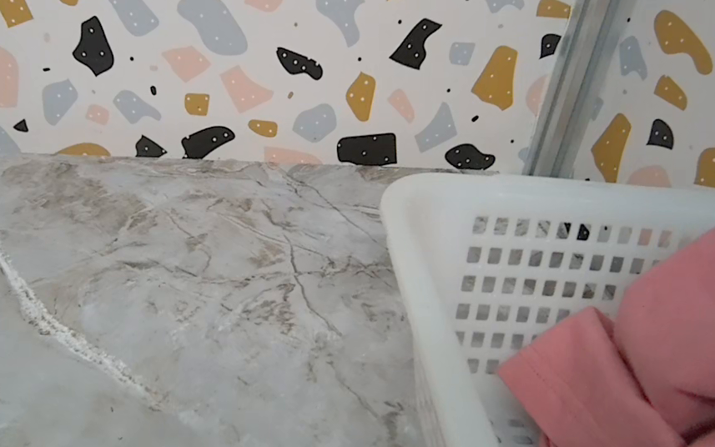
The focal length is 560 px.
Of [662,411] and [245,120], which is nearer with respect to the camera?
[662,411]

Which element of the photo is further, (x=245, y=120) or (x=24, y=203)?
(x=245, y=120)

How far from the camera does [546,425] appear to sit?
0.864 feet

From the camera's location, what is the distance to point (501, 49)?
1.659 ft

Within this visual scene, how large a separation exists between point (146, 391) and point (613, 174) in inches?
15.96

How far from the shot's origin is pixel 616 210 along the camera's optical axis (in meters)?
0.280

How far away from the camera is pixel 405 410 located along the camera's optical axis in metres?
0.290

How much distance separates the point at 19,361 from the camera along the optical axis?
26.9 centimetres

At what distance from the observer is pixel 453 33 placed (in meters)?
0.490

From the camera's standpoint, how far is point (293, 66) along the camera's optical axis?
475 millimetres

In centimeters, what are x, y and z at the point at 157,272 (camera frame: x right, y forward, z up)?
(-12.9, 34.4, -2.9)

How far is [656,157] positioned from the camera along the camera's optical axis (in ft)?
1.495

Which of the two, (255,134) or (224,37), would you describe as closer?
(224,37)

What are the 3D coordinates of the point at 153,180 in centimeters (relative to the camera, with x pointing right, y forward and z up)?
(-16.4, 42.9, 3.2)

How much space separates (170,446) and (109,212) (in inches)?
7.71

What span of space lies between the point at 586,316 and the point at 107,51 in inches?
15.32

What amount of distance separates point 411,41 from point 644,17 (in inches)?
6.96
